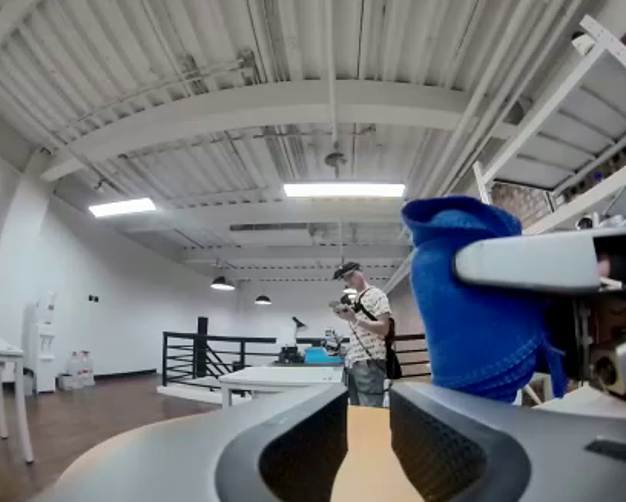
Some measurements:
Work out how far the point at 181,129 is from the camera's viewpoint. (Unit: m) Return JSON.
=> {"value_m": 1.80}
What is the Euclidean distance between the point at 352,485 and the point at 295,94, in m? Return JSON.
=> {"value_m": 2.12}
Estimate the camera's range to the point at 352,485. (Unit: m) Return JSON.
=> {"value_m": 0.33}
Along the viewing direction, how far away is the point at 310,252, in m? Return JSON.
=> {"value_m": 4.37}
